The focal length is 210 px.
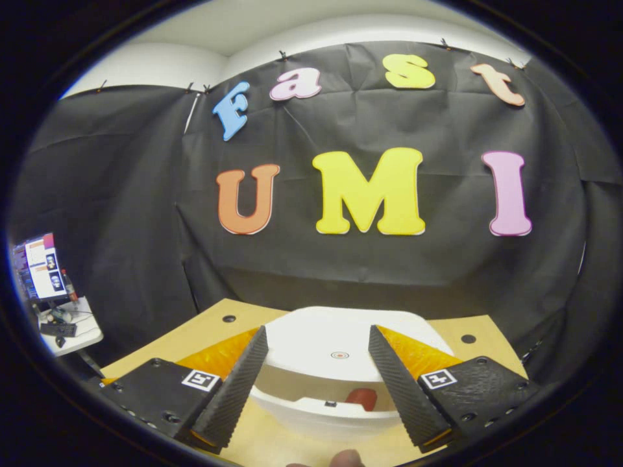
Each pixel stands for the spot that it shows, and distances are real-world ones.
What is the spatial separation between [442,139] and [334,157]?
1.223 feet

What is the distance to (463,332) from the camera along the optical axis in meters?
0.464

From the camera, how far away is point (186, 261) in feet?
3.170

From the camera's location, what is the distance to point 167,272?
0.886m

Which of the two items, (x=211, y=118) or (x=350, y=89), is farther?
(x=211, y=118)

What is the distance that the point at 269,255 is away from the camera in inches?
30.83

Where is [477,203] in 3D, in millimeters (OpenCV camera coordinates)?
(498, -109, 470)

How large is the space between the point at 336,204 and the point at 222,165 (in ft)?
1.917

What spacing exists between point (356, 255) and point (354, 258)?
0.044 ft

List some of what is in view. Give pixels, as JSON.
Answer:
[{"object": "monitor", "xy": [41, 265]}, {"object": "red pop can", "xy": [362, 397]}, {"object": "lid", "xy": [323, 340]}, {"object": "bin", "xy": [317, 418]}]

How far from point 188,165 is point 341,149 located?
0.800 m

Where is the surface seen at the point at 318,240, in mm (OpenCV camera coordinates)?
(26, 29, 708)

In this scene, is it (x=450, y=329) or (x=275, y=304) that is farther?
(x=275, y=304)

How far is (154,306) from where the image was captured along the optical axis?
0.804m

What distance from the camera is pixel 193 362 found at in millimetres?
78

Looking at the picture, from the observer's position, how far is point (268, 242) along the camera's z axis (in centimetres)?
78.0

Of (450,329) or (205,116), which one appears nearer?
(450,329)

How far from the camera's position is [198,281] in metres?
0.981
